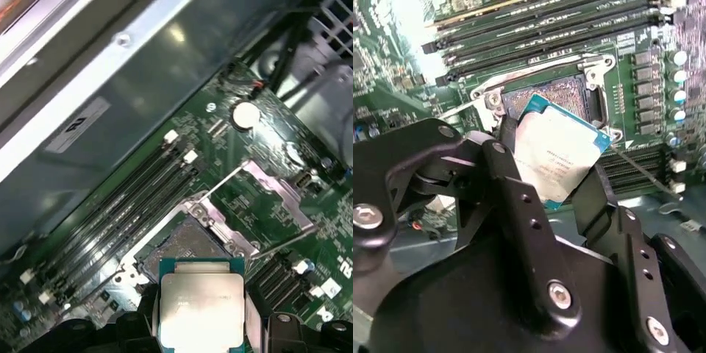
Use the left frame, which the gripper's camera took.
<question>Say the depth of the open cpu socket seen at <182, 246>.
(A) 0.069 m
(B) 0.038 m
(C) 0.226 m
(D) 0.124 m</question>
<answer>(C)</answer>
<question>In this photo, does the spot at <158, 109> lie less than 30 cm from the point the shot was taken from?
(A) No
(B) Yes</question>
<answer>(B)</answer>
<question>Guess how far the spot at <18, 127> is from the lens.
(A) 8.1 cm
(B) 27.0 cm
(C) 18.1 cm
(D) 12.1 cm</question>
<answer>(A)</answer>
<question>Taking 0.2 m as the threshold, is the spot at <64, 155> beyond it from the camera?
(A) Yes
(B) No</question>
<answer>(B)</answer>
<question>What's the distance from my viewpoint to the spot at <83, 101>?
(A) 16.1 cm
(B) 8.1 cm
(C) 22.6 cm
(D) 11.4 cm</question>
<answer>(B)</answer>
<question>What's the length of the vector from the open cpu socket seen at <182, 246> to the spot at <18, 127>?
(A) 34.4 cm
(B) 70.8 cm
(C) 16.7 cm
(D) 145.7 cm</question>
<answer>(C)</answer>
